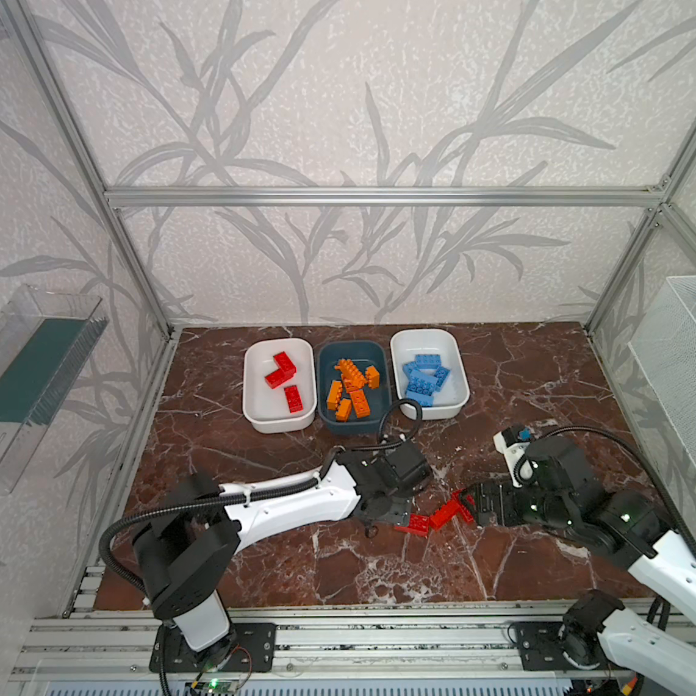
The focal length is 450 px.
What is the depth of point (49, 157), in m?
0.821
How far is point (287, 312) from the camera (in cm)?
123.6
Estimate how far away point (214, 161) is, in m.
0.919
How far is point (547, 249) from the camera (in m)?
1.096
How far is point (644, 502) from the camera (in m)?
0.529
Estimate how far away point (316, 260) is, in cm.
111.2
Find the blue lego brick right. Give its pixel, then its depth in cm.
(410, 369), 110.7 cm
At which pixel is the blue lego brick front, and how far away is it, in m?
(441, 373), 1.091 m
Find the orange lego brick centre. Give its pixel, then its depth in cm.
(342, 415), 101.5 cm
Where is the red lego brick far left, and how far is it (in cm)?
(277, 378), 109.5 cm
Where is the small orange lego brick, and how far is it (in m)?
(371, 376), 1.069 m
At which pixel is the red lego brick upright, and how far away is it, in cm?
(286, 371), 109.1 cm
